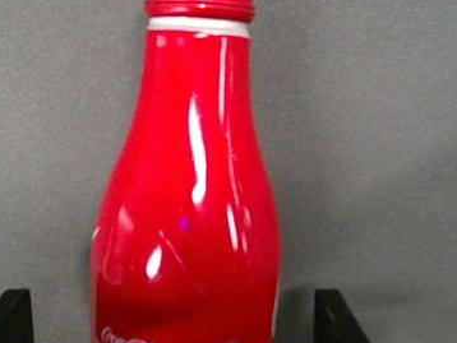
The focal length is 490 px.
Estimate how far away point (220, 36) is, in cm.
12.6
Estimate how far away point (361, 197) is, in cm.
15.5
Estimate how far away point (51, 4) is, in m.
0.153
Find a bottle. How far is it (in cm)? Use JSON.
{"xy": [185, 248], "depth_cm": 11.9}
